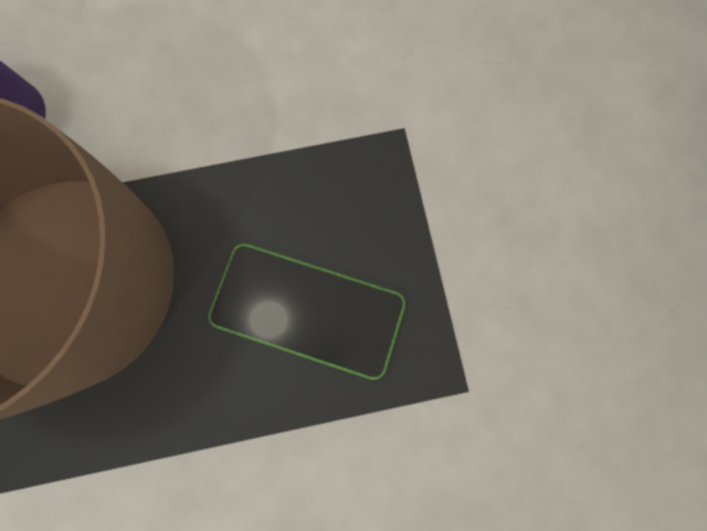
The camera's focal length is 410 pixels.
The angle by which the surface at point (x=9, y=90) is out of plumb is 0 deg.
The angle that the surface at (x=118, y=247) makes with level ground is 88 deg.
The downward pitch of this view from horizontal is 80 deg.
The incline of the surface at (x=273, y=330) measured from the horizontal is 0 deg.
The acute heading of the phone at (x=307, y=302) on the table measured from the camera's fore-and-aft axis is 73 deg.
